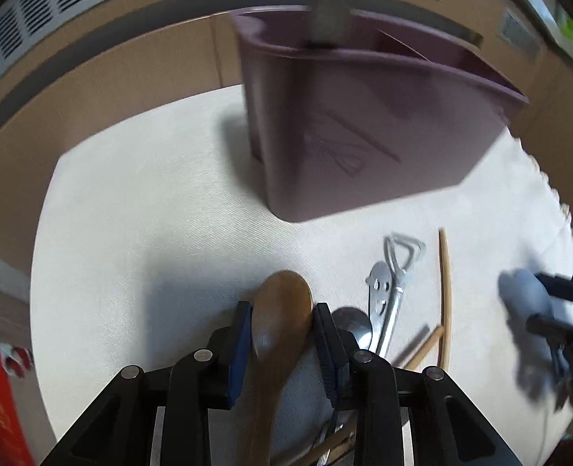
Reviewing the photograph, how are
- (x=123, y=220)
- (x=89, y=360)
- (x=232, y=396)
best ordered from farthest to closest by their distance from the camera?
(x=123, y=220) > (x=89, y=360) > (x=232, y=396)

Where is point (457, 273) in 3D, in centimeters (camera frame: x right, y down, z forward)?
(11.7, 2.6, 13.7)

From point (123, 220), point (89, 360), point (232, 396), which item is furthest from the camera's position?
point (123, 220)

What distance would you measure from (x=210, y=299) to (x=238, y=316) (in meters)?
0.03

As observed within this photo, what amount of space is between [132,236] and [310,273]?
116 millimetres

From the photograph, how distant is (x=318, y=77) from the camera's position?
2.54 inches

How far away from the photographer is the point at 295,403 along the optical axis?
10.1cm

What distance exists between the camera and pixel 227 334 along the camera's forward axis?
9.6 cm

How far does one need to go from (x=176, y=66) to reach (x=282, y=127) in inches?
7.42

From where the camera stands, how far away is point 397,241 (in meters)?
0.15

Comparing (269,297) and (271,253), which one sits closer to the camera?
(269,297)

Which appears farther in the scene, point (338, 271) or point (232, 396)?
point (338, 271)

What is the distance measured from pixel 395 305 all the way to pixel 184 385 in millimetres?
115

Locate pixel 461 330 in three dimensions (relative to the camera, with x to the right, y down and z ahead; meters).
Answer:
(0.114, 0.060, 0.119)

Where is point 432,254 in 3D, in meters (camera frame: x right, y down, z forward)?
(0.097, 0.013, 0.143)

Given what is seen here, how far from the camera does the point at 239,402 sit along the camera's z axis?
0.328 feet

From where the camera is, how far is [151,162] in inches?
6.64

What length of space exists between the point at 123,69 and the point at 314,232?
0.761 feet

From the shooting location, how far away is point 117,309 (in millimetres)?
116

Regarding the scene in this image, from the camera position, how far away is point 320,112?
7.8 cm

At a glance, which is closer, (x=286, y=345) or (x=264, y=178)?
(x=286, y=345)

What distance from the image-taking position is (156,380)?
0.07m

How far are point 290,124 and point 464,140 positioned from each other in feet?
0.37
